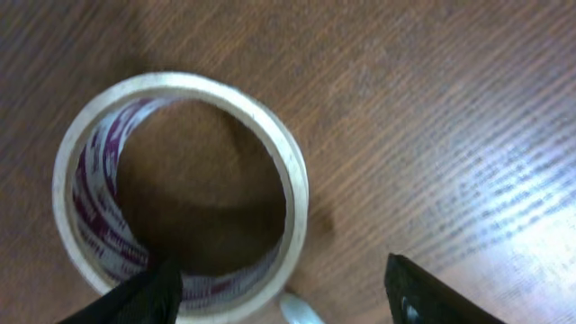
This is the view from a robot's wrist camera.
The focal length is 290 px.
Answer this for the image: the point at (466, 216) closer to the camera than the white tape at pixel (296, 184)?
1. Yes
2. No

2

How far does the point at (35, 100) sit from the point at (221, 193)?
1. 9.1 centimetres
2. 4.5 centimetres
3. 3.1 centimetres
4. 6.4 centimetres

1

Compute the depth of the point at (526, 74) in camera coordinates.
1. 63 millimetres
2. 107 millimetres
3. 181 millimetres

2

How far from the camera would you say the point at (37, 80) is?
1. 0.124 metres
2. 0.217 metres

1

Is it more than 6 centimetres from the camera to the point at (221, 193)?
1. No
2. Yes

2

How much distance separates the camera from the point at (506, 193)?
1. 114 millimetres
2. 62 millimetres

1

